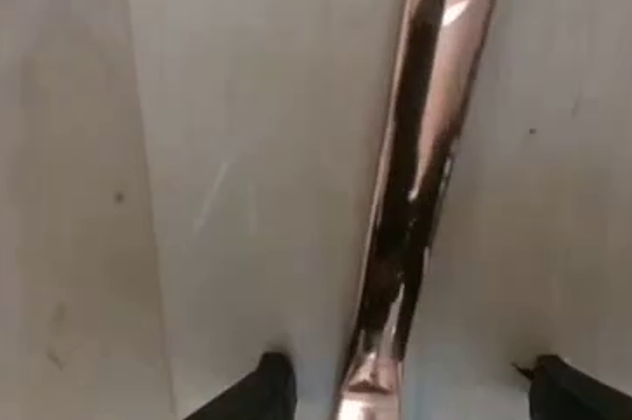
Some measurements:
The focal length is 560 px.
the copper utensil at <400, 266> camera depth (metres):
0.103
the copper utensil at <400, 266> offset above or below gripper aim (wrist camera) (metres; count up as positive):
0.023
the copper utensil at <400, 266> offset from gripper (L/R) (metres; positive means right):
-0.002
